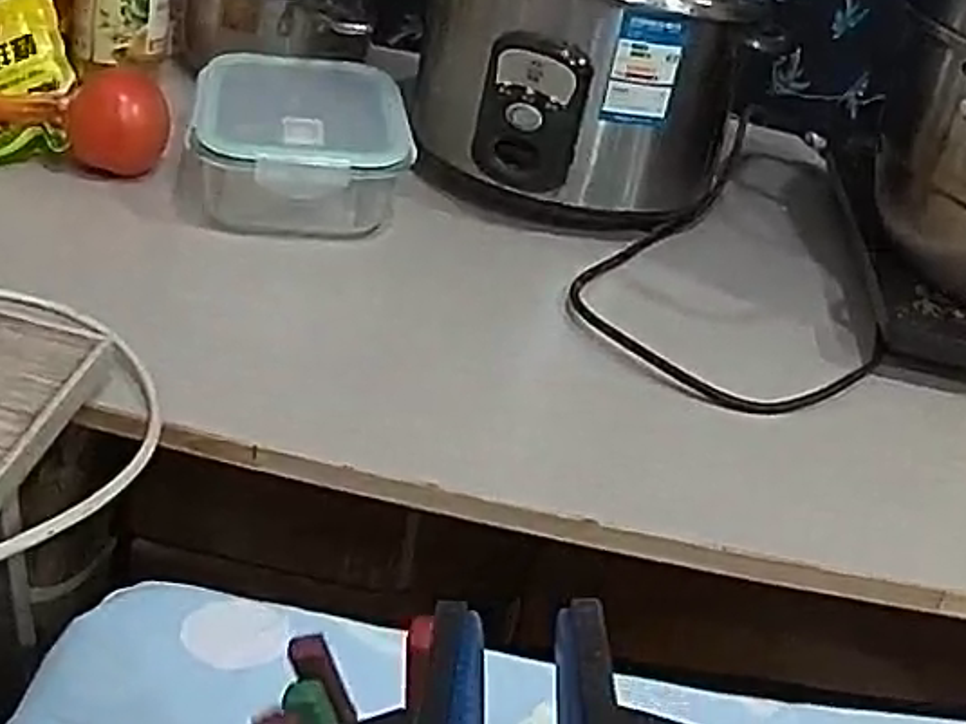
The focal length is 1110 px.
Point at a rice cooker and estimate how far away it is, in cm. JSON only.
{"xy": [591, 6], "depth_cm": 70.7}
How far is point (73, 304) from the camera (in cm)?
60.0
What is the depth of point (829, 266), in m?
0.85
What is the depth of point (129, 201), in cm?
71.8
